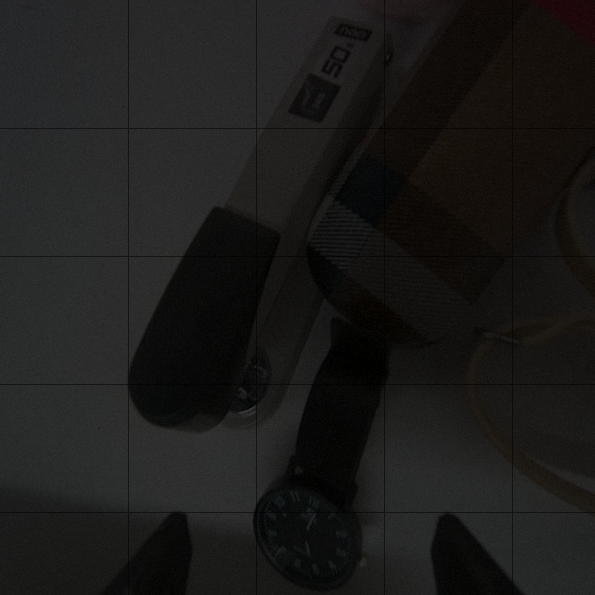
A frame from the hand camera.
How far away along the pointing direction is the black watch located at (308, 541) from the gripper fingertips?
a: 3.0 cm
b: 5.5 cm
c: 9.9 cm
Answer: a
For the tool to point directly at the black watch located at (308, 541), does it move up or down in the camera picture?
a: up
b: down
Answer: b
